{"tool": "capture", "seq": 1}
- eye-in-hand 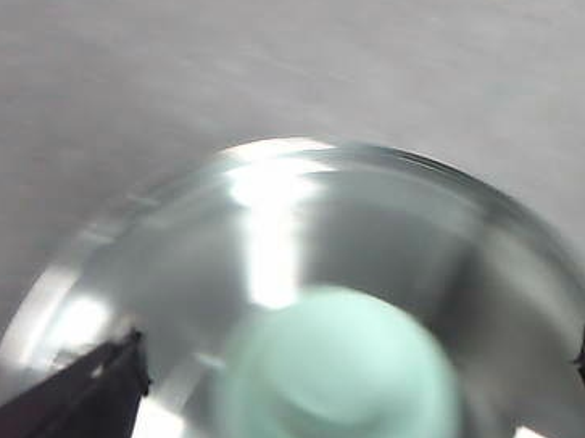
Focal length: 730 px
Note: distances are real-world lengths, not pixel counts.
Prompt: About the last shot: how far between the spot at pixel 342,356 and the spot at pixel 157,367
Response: Straight line: 7.1 centimeters.

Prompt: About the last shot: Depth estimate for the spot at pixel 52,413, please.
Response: Somewhere near 9.8 centimeters.

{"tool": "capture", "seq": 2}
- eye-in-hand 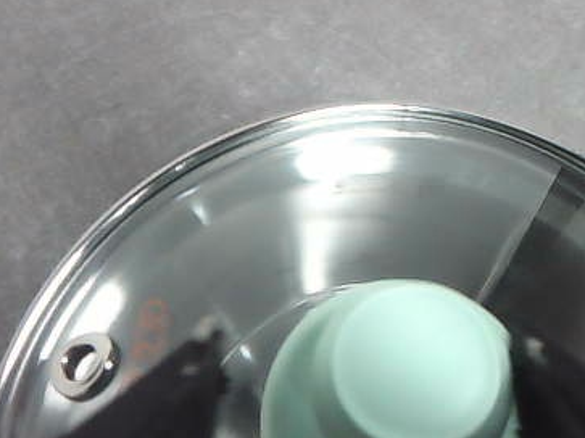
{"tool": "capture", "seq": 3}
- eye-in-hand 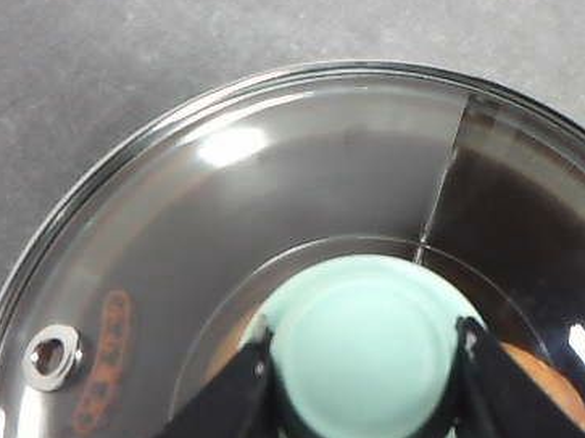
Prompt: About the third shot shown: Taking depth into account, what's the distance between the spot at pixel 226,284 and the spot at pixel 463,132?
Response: Close to 6.9 centimeters.

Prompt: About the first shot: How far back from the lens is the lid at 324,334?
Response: Maybe 14.7 centimeters.

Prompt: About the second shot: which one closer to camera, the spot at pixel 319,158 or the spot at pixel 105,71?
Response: Looks like the spot at pixel 319,158.

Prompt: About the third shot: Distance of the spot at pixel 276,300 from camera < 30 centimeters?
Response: Yes.

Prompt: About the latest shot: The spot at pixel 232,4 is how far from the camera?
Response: It's about 36.1 centimeters away.

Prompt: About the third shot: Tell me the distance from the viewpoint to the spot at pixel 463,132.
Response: 17.4 centimeters.

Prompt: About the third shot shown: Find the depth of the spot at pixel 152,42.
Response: 35.7 centimeters from the camera.

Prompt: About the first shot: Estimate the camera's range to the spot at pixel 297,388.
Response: I'd say 14.5 centimeters.

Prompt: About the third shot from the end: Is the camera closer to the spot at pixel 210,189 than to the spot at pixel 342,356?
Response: No.

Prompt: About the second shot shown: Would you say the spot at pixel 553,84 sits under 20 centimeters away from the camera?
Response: No.

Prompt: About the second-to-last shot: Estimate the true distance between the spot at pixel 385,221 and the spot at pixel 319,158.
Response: Approximately 2.2 centimeters.

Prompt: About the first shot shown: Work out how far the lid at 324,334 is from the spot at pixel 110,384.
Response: Best guess: 4.8 centimeters.

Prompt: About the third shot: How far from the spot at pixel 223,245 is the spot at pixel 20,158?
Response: approx 19.8 centimeters

